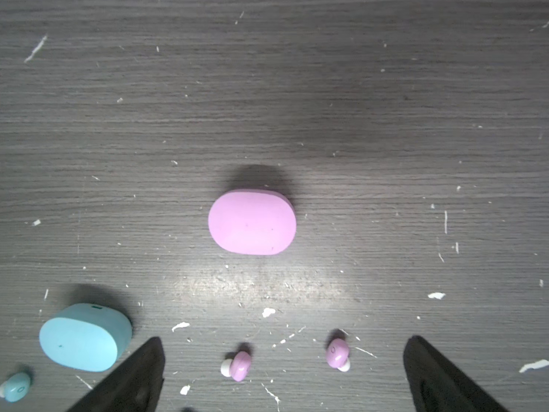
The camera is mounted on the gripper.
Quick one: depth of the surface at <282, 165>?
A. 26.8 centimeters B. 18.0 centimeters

B. 18.0 centimeters

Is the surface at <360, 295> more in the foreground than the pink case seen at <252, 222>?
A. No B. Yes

A. No

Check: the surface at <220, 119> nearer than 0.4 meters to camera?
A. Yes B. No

A. Yes

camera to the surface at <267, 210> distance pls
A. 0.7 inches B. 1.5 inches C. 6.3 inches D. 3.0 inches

C. 6.3 inches

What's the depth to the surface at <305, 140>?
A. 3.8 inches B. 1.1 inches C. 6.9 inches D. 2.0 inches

C. 6.9 inches

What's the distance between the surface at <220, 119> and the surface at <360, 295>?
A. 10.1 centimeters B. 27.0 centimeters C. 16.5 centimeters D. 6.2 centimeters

C. 16.5 centimeters

